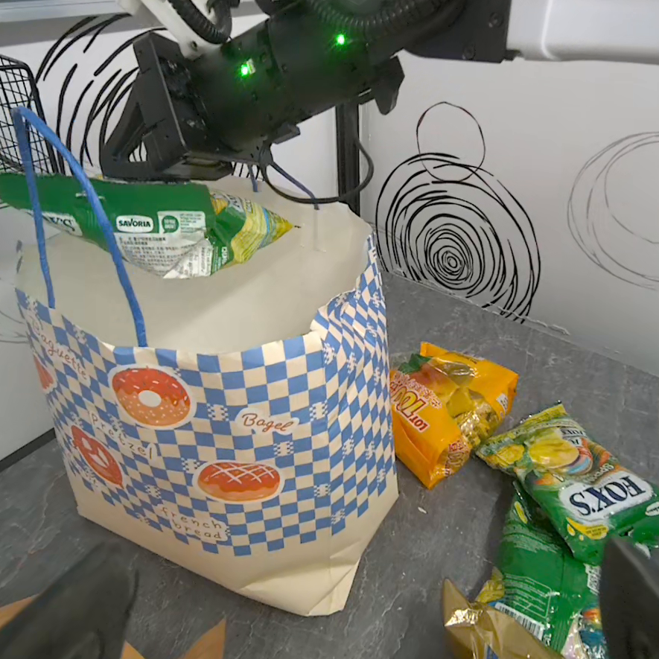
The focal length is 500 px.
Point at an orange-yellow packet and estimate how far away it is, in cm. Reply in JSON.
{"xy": [453, 393], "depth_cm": 52.7}
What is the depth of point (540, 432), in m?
0.53
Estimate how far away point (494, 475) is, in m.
0.52
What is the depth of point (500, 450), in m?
0.52
